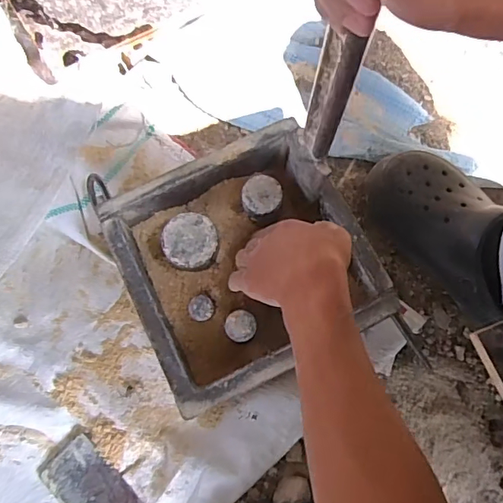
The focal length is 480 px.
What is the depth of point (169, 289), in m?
0.482
